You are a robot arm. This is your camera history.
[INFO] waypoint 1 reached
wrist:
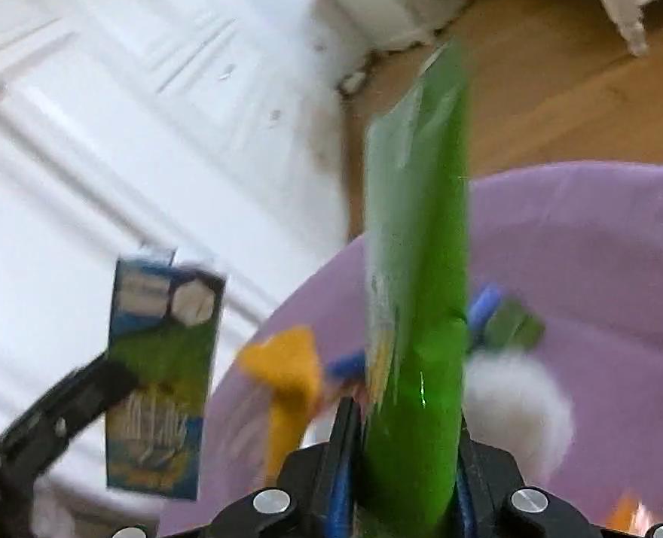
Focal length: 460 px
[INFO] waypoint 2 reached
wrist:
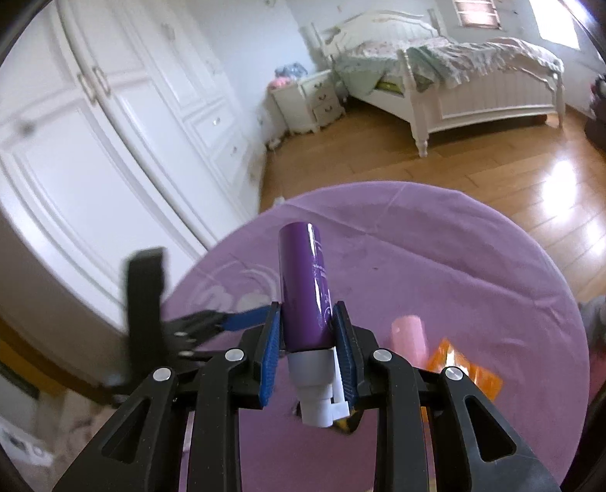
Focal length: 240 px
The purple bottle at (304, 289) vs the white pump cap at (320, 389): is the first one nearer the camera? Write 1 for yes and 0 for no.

0

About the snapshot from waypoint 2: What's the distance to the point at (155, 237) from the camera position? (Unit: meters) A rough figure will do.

Its depth is about 0.59 m.

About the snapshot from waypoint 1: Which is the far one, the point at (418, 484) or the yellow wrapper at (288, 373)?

The yellow wrapper at (288, 373), by depth.

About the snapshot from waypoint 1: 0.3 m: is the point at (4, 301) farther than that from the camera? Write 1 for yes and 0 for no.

1

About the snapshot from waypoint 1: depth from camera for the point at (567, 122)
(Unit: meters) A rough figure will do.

It's roughly 1.20 m from the lens.

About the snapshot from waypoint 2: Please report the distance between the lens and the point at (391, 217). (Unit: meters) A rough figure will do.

It's roughly 0.29 m from the lens.

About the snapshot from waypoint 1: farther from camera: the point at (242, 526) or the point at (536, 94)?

The point at (536, 94).

